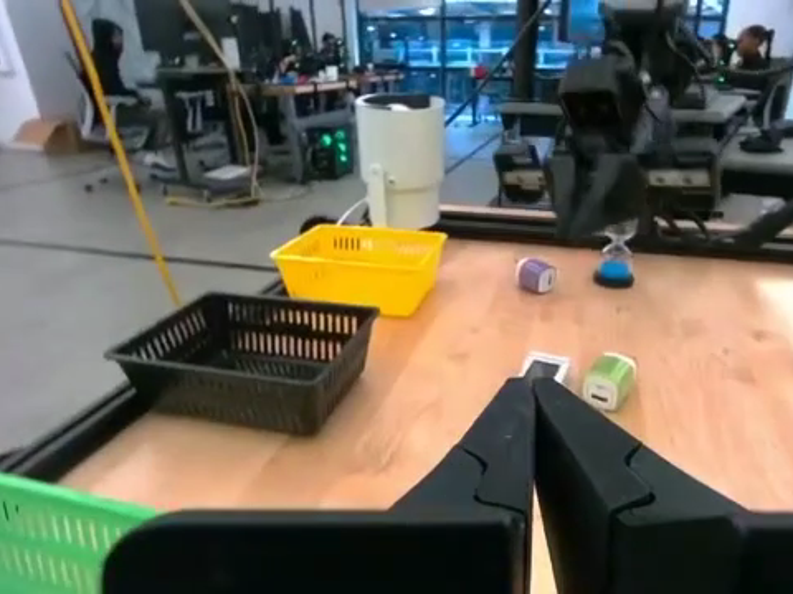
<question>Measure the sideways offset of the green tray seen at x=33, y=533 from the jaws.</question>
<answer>Just about 208 mm left.</answer>
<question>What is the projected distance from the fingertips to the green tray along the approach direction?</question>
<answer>Something like 89 mm.</answer>
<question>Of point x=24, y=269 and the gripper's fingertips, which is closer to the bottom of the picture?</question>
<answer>The gripper's fingertips are closer to the bottom edge than point x=24, y=269.</answer>
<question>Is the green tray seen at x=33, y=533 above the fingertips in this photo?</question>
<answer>No.</answer>
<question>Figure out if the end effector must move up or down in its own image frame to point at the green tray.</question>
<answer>I'd say down.</answer>
